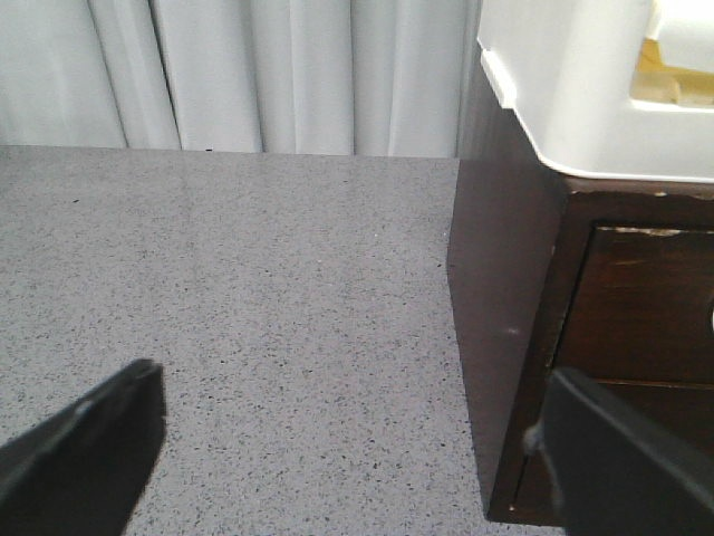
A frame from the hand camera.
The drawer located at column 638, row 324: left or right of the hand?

right

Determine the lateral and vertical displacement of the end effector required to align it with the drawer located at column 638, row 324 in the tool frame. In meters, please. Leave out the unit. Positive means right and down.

[0.118, 0.040]

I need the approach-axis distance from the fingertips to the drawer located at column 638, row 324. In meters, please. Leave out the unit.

0.105

